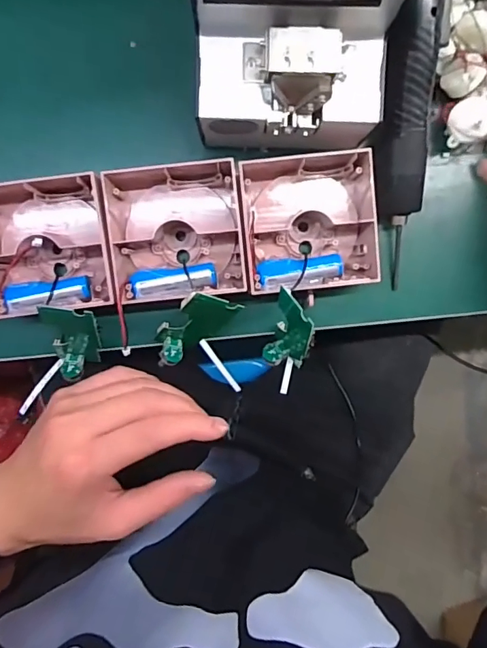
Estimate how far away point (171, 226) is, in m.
0.36
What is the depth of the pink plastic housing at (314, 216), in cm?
38.5
